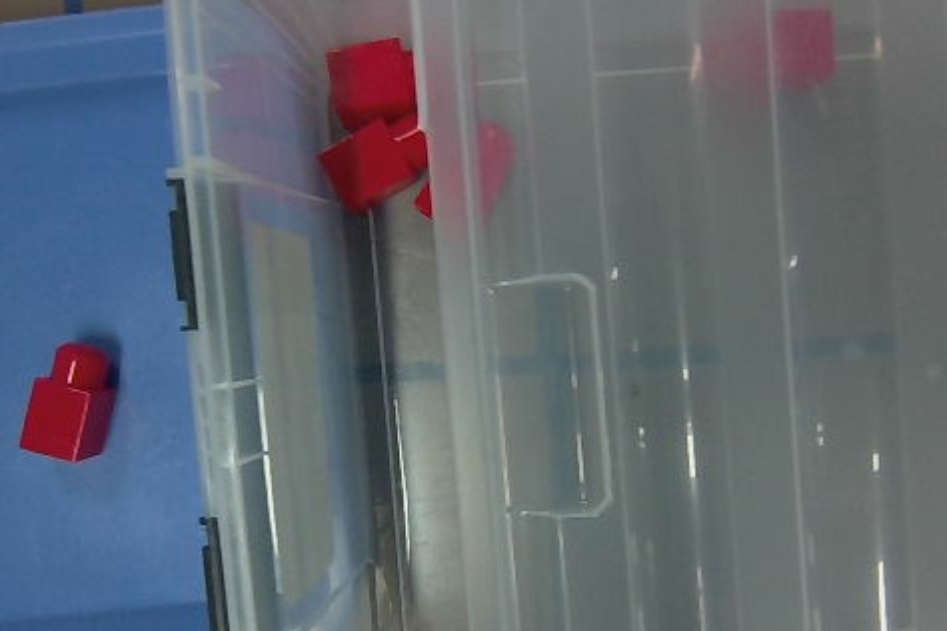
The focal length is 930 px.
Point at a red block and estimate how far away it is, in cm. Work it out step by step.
Position in the image: (70, 406)
Edge pixels: (57, 458), (85, 346)
Apparent span = √((85 − 57)² + (458 − 346)²) = 115 px
True span ≈ 5.9 cm
Distance = focal length × true span ÷ apparent span = 930 × 5.9 ÷ 115 = 47.7 cm
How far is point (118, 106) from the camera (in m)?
0.484
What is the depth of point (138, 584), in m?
0.504
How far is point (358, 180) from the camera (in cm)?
44.9
